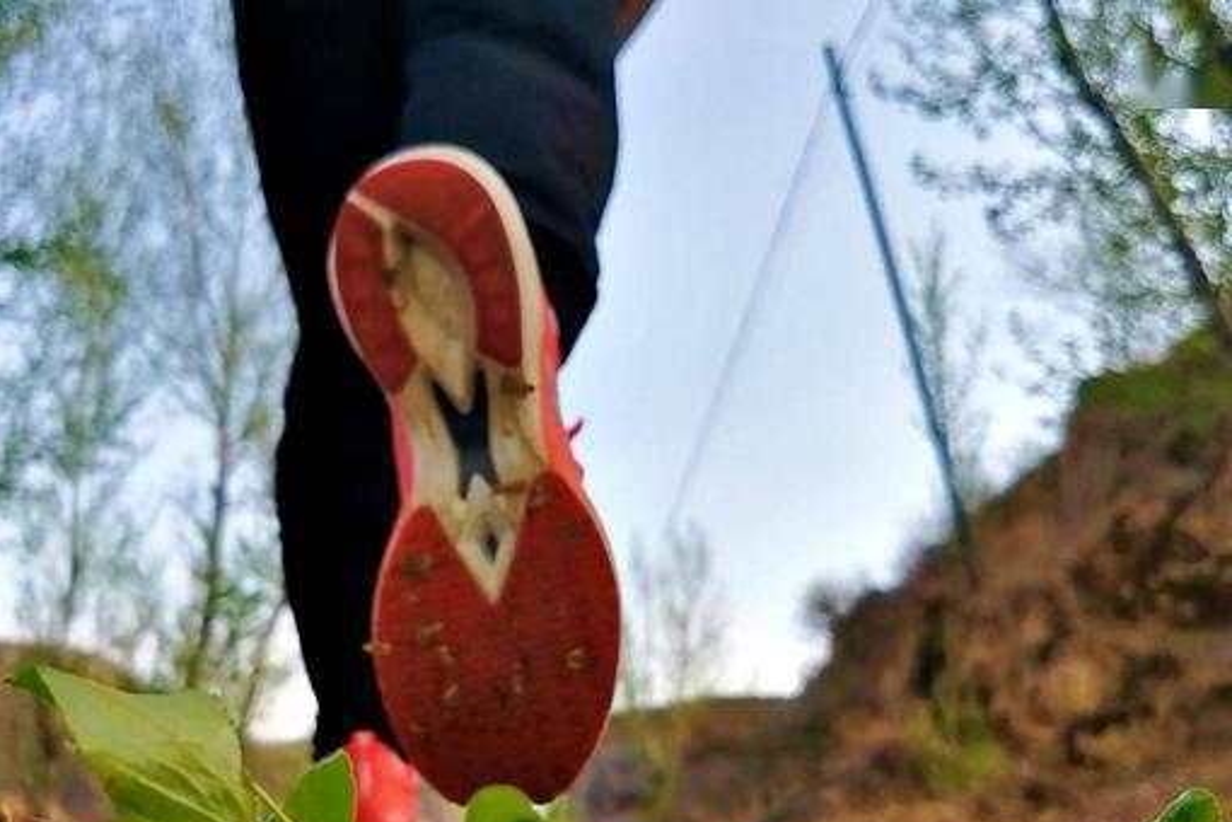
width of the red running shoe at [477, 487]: 3.5 inches
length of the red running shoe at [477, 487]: 12.8 inches
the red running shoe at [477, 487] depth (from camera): 43.6 inches
